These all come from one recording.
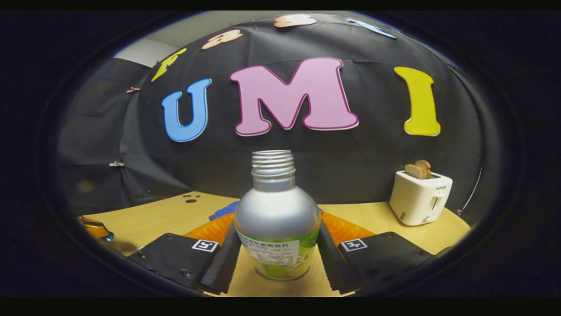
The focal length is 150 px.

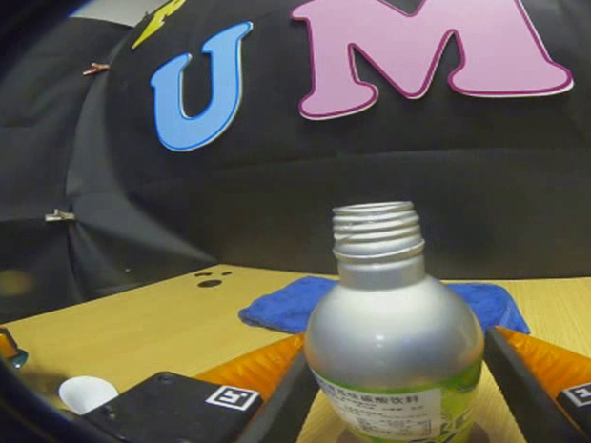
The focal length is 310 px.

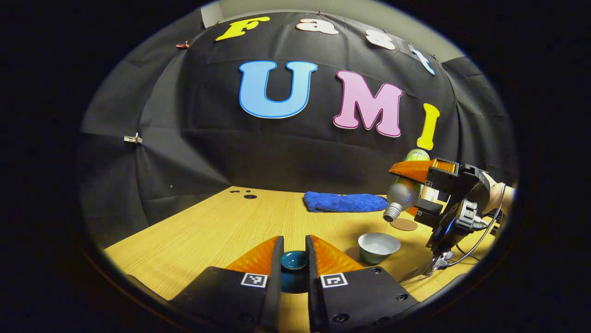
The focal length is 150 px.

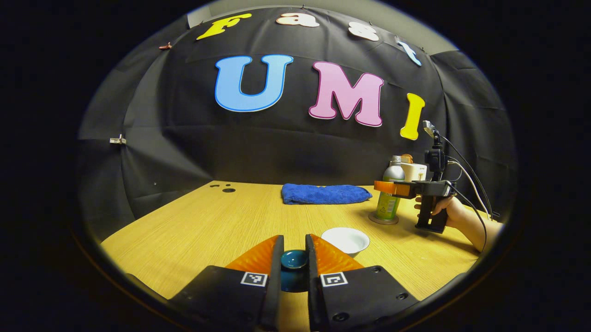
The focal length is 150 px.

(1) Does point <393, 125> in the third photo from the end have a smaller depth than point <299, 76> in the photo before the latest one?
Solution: yes
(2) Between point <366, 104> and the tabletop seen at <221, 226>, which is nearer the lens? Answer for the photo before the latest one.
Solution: the tabletop seen at <221, 226>
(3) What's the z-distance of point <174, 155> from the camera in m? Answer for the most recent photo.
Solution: 0.524 meters
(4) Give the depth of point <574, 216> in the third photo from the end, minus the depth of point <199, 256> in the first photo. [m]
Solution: 0.238 meters
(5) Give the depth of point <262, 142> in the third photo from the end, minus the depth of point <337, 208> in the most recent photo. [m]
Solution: 0.080 meters
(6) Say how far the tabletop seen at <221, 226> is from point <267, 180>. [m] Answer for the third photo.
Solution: 0.397 meters
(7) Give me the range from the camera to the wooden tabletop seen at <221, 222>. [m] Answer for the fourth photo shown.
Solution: 0.301 meters
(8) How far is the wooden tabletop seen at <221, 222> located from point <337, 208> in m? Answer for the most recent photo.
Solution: 0.352 meters
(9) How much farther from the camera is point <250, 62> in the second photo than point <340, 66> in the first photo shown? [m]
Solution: 0.128 meters
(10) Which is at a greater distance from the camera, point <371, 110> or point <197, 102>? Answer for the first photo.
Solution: point <197, 102>
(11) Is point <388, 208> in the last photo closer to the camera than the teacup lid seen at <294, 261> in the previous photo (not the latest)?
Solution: no
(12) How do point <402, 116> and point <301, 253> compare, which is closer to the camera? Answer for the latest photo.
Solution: point <301, 253>
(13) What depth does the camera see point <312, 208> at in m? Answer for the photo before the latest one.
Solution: 0.478 meters
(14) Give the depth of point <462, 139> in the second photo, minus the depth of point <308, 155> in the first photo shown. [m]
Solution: -0.102 meters
